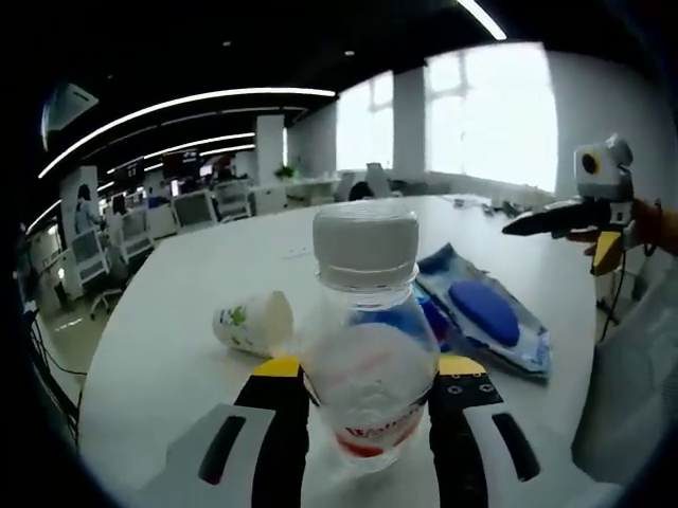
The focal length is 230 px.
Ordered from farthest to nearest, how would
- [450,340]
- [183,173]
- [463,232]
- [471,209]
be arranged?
[183,173] > [471,209] > [463,232] > [450,340]

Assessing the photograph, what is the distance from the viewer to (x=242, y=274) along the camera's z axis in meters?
0.412

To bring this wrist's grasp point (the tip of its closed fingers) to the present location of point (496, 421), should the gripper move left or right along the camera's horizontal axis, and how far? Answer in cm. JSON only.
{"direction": "right", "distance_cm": 4.2}

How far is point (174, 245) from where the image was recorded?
625 millimetres

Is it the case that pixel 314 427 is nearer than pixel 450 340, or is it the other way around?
pixel 314 427

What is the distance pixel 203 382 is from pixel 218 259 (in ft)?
1.274

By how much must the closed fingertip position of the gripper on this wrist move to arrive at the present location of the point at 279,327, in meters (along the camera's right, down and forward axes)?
(-0.087, 0.020, 0.097)

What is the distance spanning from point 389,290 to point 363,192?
2.647 meters

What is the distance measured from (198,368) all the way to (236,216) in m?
2.850

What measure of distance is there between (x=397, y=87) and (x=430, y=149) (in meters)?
1.234

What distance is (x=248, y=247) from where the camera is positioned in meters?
0.565

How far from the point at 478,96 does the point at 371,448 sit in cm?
298.1

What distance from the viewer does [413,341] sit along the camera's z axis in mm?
72

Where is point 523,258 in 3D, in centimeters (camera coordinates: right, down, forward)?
(42.3, -0.7, 48.2)

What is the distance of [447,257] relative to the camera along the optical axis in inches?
11.73

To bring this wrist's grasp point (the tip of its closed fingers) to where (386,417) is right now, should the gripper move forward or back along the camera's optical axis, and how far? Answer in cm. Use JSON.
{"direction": "back", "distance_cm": 5.7}

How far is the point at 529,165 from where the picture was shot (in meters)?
1.688

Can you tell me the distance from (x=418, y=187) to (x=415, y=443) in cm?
290.7

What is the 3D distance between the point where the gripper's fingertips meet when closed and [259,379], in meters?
0.061

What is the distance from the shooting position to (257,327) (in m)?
0.196

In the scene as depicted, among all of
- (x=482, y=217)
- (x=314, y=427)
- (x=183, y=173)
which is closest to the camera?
(x=314, y=427)

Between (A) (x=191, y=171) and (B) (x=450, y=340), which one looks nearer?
(B) (x=450, y=340)

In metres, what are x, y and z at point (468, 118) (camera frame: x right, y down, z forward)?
(1.264, -1.712, 2.065)

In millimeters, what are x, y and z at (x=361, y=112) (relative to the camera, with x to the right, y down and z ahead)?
(-21, -2730, 3478)

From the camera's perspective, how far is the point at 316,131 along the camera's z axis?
478.1 cm

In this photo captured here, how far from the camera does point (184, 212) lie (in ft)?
4.963

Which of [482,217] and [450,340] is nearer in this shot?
[450,340]
